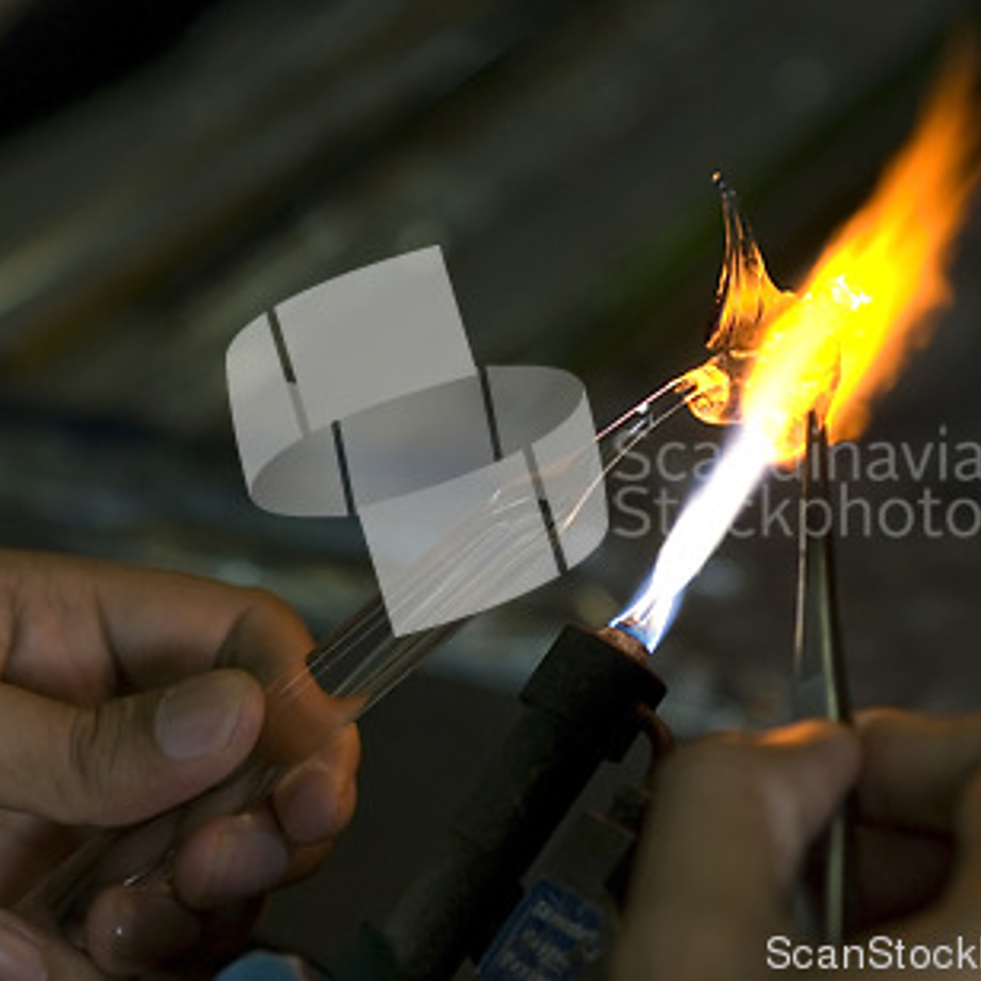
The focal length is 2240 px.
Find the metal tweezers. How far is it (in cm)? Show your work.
Location: (826, 676)
Opposite edges: (813, 415), (832, 938)
Size in pixels = sqrt((832 - 813)^2 + (938 - 415)^2) = 523 px
Real size ≈ 9.0 cm
Distance from the camera = focal length * real size / size in pixels = 2240 * 9.0 / 523 = 38.5 cm
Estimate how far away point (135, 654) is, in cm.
53.4
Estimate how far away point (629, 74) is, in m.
0.55
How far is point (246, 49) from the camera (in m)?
0.57
